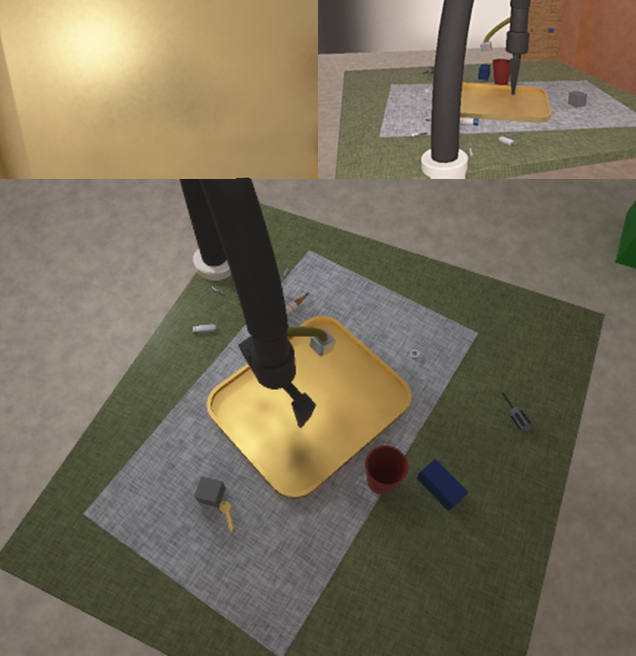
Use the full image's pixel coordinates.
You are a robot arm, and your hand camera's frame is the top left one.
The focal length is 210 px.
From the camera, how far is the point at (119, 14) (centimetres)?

13.8 cm

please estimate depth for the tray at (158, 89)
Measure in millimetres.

151 mm

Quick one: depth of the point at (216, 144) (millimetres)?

162 mm

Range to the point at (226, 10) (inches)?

5.4 in

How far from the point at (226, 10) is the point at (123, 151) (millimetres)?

125 mm

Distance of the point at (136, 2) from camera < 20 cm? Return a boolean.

true

